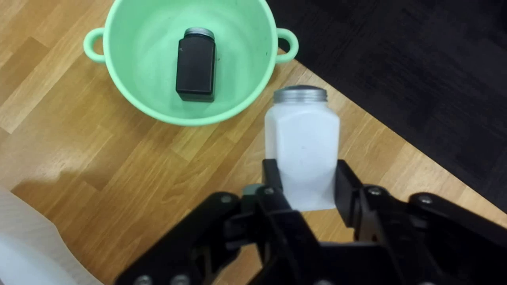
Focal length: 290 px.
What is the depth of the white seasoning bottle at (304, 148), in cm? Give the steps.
True size ≈ 4.0 cm
Opposite edges: (265, 148), (337, 148)
Apparent size = 337 - 265 = 72 px
Depth = focal length × true size / apparent size = 290 × 4.0 / 72 = 16.1 cm
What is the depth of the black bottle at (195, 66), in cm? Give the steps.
True size ≈ 7.1 cm
Opposite edges: (194, 101), (197, 28)
Apparent size = √((197 - 194)² + (101 - 28)²) = 73 px
Depth = focal length × true size / apparent size = 290 × 7.1 / 73 = 28.2 cm
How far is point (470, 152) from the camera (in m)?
1.174
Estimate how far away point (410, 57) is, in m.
1.194
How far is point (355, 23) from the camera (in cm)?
119.1
